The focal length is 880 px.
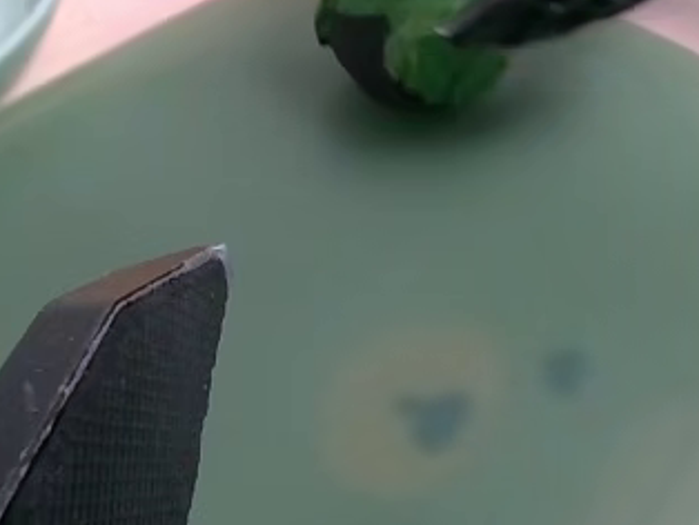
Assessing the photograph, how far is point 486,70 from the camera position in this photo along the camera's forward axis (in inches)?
9.10

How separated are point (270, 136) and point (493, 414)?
0.345 ft

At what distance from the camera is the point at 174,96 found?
10.29 inches

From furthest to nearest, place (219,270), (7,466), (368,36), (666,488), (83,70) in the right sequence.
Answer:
1. (83,70)
2. (368,36)
3. (666,488)
4. (219,270)
5. (7,466)

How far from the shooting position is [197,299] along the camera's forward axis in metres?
0.10

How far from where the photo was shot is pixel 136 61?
0.897 feet

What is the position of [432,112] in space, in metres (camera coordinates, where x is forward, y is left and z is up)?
(0.253, -0.024, 0.044)

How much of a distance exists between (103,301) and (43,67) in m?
0.22

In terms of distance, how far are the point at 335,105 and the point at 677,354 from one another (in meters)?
0.12

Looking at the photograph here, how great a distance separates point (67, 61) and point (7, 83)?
2.0 centimetres

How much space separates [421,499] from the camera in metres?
0.17

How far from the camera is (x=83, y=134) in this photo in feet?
0.82

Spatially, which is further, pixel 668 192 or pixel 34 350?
pixel 668 192

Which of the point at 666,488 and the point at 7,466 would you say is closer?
the point at 7,466

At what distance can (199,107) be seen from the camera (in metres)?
0.26

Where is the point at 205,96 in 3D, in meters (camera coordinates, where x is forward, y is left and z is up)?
(0.261, 0.042, 0.049)

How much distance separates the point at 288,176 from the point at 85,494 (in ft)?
0.56

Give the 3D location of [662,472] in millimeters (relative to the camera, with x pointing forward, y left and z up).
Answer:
(177, -64, -43)

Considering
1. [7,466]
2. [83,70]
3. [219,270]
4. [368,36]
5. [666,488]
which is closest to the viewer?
[7,466]

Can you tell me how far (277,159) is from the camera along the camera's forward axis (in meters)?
0.24

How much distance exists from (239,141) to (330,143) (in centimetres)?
2.5

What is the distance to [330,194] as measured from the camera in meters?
0.23

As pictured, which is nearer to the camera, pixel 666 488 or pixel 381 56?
pixel 666 488
